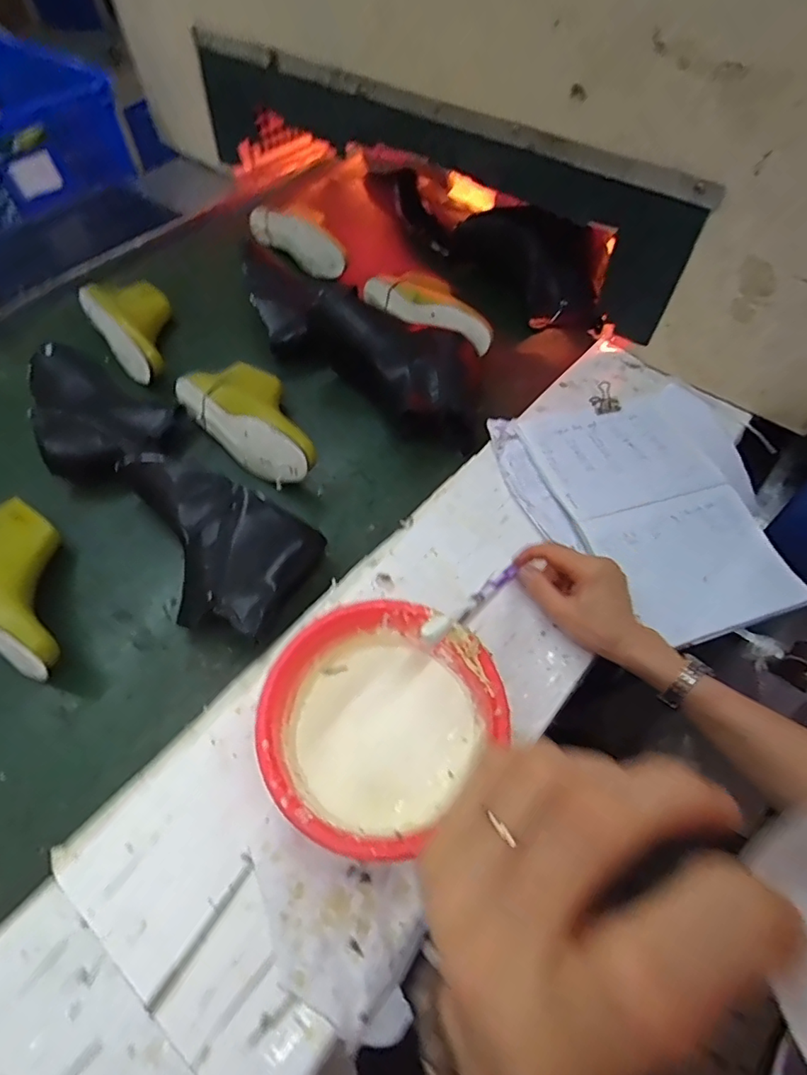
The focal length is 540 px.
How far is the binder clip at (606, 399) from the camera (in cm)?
69.7
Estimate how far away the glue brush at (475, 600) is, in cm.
49.4
